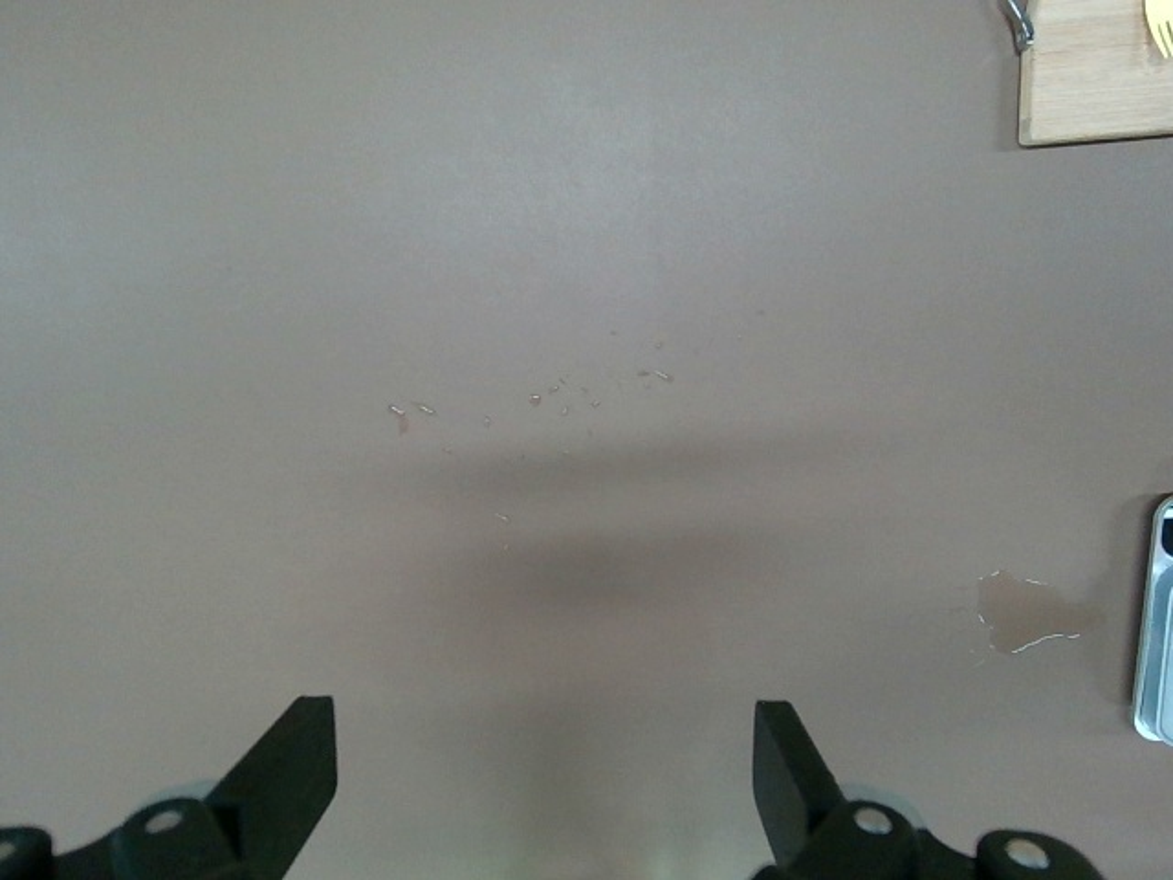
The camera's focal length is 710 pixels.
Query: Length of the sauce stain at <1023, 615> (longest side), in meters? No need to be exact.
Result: 0.09 m.
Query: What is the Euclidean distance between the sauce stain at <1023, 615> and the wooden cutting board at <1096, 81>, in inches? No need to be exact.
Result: 15 in.
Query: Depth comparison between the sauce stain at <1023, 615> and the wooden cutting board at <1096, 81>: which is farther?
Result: The sauce stain.
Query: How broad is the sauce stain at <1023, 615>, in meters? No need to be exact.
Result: 0.06 m.
